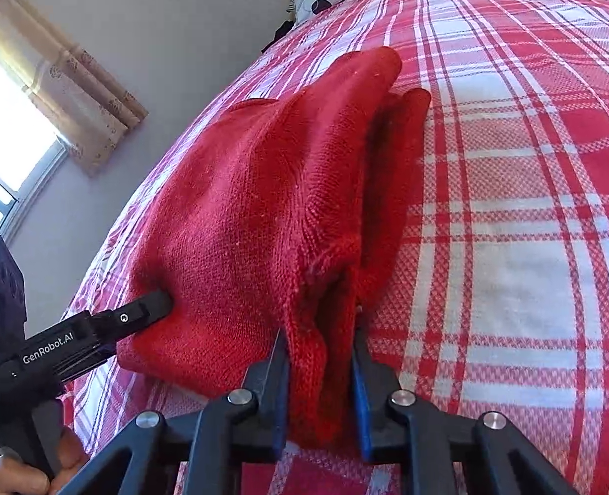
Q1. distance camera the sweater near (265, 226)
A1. About 134 mm.

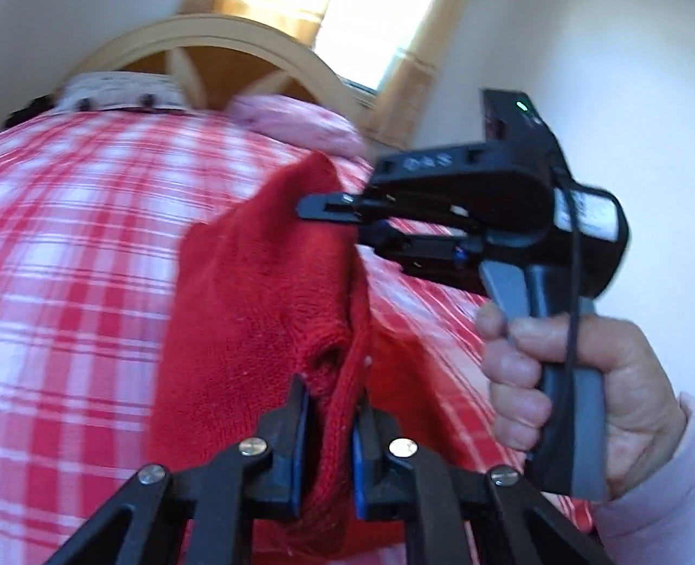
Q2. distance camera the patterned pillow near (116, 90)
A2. About 894 mm.

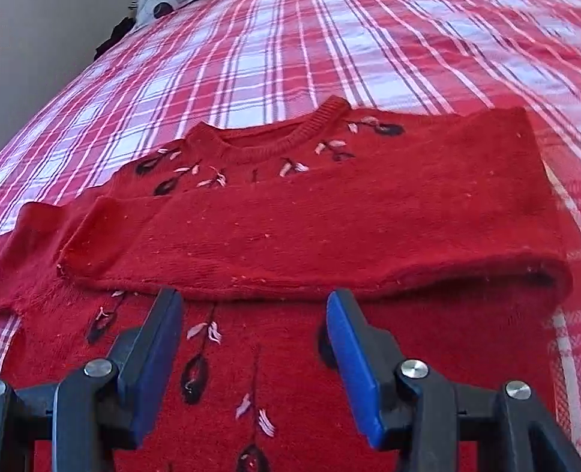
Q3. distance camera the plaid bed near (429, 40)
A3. About 420 mm.

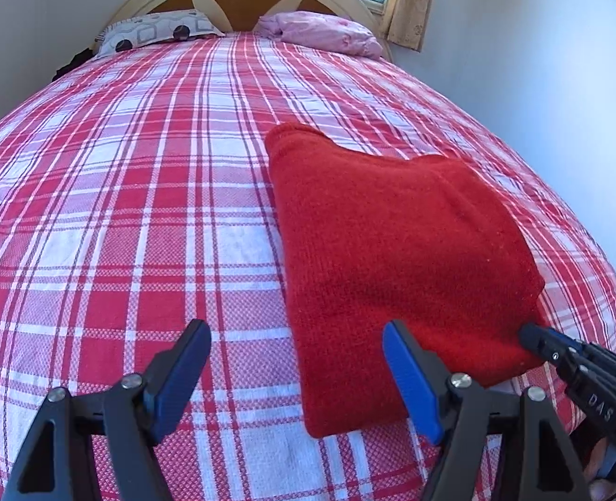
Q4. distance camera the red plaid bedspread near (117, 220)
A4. About 213 mm.

